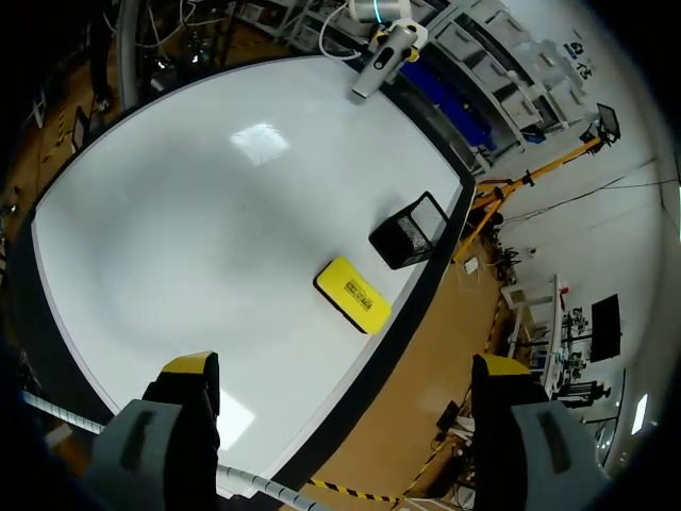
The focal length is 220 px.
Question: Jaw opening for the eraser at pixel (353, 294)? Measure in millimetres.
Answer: 52 millimetres

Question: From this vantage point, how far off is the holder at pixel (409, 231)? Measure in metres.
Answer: 0.290 metres

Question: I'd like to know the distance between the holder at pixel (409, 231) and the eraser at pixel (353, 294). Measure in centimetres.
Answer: 11.1 centimetres

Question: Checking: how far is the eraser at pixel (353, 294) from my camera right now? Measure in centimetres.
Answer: 28.8 centimetres

